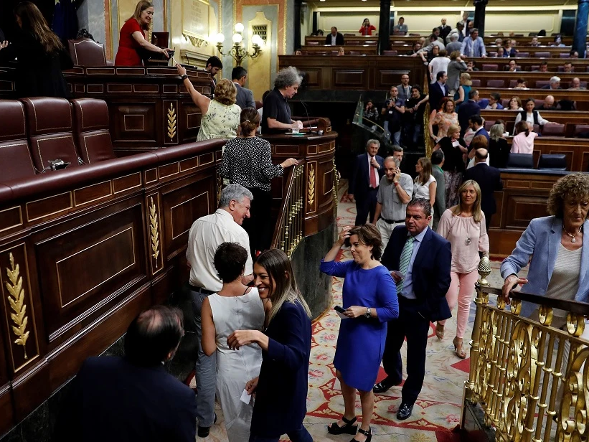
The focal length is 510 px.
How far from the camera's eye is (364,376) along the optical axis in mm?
2952

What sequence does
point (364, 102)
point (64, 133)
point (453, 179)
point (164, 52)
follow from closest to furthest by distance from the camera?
point (64, 133)
point (164, 52)
point (453, 179)
point (364, 102)

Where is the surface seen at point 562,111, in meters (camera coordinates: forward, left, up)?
(9.64, -5.02, 2.05)

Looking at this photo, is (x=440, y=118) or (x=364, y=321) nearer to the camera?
(x=364, y=321)

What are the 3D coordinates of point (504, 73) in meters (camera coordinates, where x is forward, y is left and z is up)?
(11.82, -4.83, 3.39)

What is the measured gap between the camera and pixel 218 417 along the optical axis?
348 centimetres

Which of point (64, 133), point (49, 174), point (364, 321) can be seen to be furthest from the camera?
point (64, 133)

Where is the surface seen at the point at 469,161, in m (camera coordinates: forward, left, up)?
(6.92, -2.36, 0.80)

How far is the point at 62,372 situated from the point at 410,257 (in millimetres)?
2205

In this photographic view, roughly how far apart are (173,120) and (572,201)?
138 inches

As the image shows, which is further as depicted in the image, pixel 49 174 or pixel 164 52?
pixel 164 52

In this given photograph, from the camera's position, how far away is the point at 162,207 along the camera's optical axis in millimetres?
3265

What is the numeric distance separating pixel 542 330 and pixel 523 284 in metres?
0.73

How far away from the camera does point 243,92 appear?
18.4 ft

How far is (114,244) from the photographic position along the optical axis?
108 inches

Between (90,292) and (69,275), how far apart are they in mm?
217

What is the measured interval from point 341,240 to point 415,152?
7.09m

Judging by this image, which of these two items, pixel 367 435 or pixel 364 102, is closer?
pixel 367 435

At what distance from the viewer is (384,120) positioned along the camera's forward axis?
1103 centimetres

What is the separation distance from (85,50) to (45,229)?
451 cm

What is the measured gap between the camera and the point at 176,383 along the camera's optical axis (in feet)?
4.98

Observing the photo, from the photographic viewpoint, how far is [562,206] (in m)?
2.78

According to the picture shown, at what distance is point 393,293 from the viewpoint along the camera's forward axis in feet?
9.55
